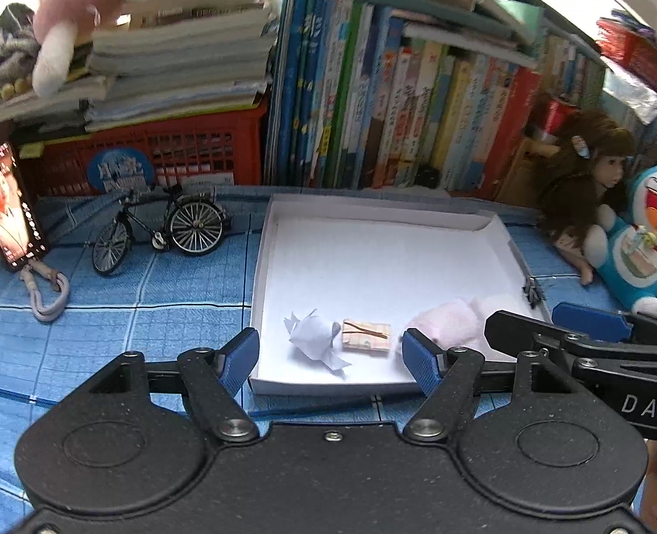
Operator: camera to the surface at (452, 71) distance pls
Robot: Somewhere near 35.7 cm.
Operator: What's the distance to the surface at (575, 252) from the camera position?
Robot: About 38.7 cm from the camera.
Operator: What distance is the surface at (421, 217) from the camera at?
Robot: Somewhere near 40.6 cm.
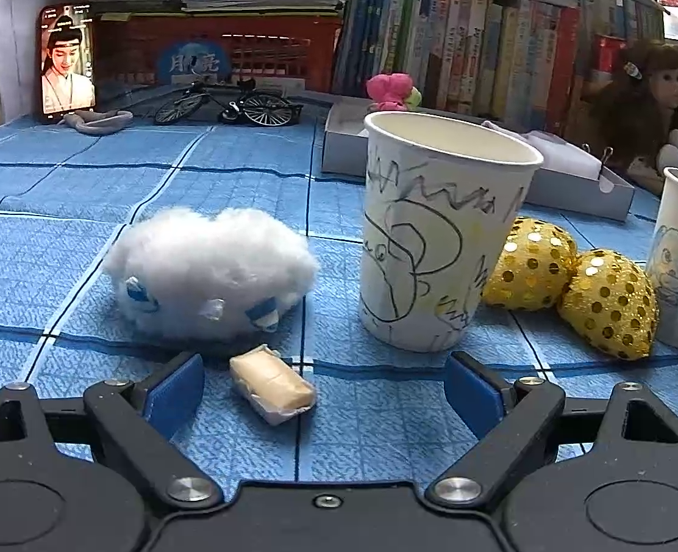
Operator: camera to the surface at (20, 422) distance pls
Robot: Somewhere near 7.8 cm.
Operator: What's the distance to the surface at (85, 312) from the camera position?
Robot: About 18.4 cm from the camera.
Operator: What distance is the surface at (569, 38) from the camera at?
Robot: Somewhere near 56.3 cm.
